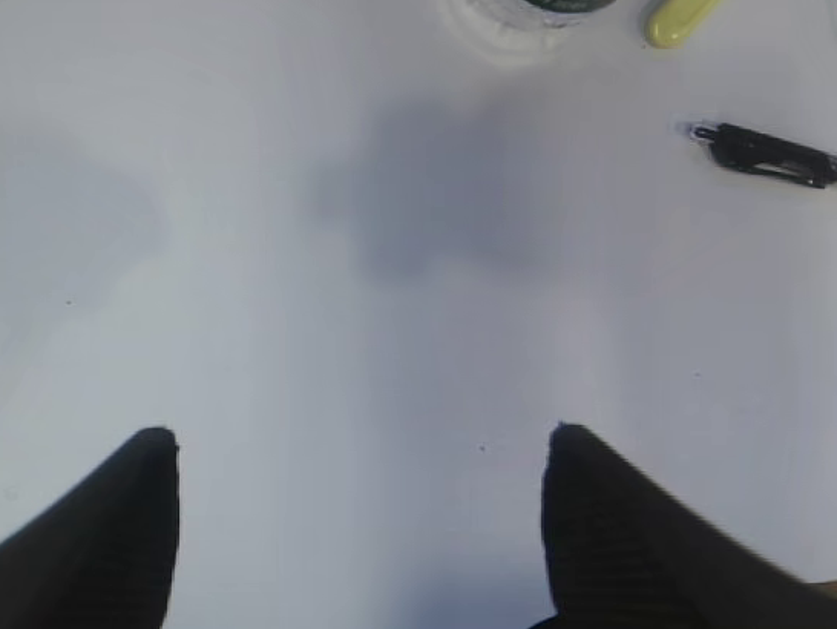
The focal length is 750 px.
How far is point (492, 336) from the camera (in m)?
0.283
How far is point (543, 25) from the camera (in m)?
0.272
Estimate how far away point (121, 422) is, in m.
0.265
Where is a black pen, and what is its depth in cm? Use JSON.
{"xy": [739, 149], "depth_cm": 29.0}
